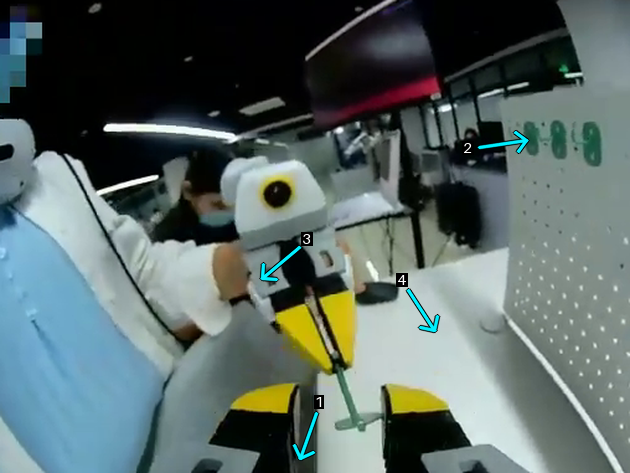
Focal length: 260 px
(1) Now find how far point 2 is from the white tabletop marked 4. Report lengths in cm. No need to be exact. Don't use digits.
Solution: thirty-five centimetres
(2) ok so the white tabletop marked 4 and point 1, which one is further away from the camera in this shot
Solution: the white tabletop marked 4
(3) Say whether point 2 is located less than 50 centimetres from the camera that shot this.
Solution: yes
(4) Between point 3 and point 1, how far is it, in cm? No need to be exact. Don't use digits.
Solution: twenty-five centimetres
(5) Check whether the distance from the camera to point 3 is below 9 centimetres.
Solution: no
